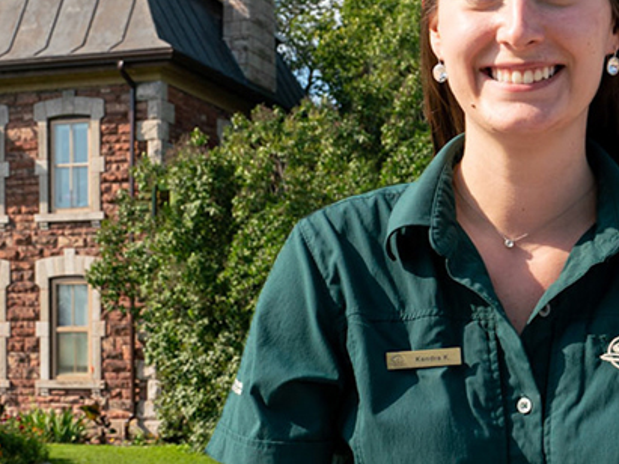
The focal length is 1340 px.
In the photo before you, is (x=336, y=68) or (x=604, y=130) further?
(x=336, y=68)

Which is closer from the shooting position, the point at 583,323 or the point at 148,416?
the point at 583,323

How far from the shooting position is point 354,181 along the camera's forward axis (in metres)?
16.3

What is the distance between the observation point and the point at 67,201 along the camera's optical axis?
68.7ft

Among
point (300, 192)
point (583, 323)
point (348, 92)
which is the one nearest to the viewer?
point (583, 323)

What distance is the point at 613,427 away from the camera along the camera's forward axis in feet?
5.00

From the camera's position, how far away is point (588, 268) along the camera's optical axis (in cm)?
159

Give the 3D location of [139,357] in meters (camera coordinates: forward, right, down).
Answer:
(20.93, -2.60, 1.93)

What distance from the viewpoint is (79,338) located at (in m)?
21.2

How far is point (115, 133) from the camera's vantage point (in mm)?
20515

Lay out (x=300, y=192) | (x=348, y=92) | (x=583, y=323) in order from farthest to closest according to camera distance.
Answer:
(x=348, y=92), (x=300, y=192), (x=583, y=323)

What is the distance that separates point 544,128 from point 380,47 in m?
17.5

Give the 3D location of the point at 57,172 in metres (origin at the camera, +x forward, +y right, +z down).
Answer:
(21.02, -3.89, -0.94)

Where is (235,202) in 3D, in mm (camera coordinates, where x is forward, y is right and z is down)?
(17980, -964, -403)

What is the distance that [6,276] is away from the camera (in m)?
21.2

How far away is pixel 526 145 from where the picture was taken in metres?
1.69

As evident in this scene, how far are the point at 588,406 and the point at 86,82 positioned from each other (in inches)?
772

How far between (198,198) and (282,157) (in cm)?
132

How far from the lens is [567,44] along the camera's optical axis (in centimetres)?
159

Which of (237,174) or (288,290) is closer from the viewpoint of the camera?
(288,290)

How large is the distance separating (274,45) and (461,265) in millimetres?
21567

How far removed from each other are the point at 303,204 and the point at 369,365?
15236mm

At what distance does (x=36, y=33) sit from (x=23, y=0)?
95 cm
